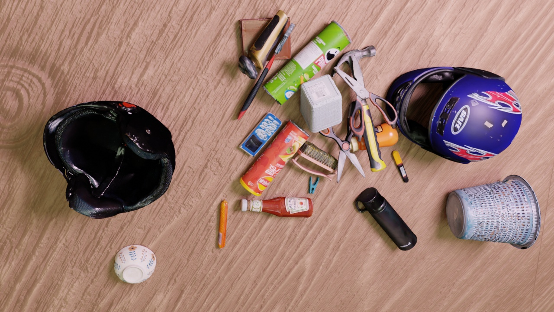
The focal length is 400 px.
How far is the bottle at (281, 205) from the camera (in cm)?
112.4
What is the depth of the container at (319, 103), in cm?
99.0
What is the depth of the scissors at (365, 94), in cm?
101.3
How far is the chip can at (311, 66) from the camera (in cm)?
97.8
